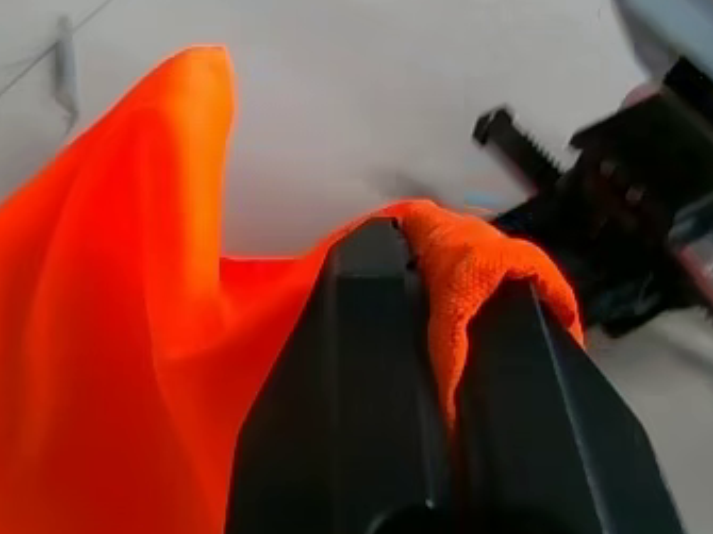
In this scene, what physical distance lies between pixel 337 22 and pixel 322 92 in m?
0.04

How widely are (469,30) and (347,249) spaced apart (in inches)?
10.80

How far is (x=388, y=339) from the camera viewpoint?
2.74 inches

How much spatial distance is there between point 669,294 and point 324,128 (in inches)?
4.56

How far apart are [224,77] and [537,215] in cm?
9.2

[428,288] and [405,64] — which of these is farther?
[405,64]

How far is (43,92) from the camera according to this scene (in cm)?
25.2

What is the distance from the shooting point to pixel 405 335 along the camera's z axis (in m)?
0.07

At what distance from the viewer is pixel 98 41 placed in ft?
0.89

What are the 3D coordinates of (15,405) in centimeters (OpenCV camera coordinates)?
(-7.2, 2.9, 18.0)

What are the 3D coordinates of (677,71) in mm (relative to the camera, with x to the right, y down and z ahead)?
(65, -40, 169)

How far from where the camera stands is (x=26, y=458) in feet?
0.58

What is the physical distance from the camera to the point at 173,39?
0.922 ft

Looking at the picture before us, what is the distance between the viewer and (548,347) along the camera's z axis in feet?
0.23

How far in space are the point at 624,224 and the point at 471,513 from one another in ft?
0.51

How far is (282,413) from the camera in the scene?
66 mm

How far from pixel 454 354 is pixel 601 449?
0.044 ft

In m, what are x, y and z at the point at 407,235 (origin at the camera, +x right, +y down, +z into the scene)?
(0.005, -0.003, 0.085)

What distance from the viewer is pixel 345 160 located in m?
0.26
